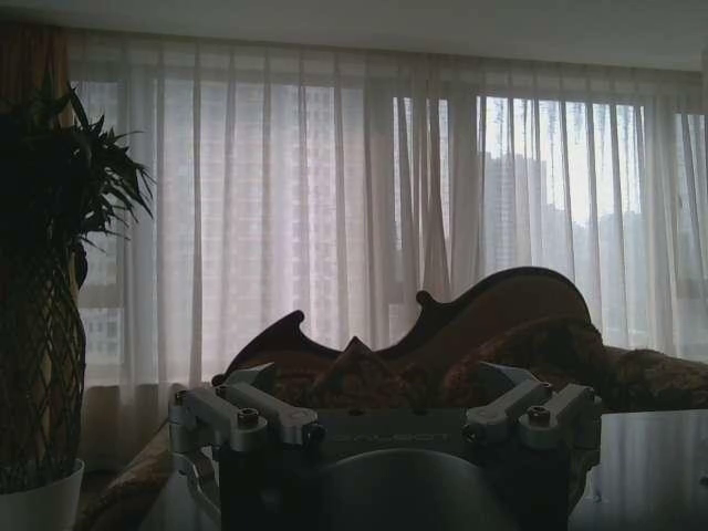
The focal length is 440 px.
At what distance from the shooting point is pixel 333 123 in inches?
96.69

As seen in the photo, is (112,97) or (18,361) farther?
(112,97)

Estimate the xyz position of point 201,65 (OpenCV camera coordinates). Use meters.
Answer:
(-0.833, -1.112, 2.360)

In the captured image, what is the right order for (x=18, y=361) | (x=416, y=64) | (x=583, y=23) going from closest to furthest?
(x=18, y=361)
(x=583, y=23)
(x=416, y=64)

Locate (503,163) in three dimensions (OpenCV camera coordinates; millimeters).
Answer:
(904, -644, 2623)

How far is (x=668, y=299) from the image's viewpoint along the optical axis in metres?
2.723

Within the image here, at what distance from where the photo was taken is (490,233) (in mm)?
2592

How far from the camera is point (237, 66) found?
7.832 feet

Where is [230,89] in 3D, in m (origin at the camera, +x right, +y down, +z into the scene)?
(-0.680, -0.991, 2.378)

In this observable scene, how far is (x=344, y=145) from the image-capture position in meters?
2.461

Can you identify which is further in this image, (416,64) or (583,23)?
(416,64)

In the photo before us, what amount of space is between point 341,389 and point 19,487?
1.181 m

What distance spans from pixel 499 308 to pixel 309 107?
1500 millimetres

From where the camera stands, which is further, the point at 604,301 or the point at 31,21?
the point at 604,301

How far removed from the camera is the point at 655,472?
45.3 cm

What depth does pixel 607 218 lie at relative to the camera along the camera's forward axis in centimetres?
267.7

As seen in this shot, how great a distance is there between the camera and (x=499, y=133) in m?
2.627

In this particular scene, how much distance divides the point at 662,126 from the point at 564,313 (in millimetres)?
1775

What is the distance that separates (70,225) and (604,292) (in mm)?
2800

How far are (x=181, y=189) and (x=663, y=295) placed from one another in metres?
2.964

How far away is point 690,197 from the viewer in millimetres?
2772

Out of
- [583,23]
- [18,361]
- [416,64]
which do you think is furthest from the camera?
[416,64]

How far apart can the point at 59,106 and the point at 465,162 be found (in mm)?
2006
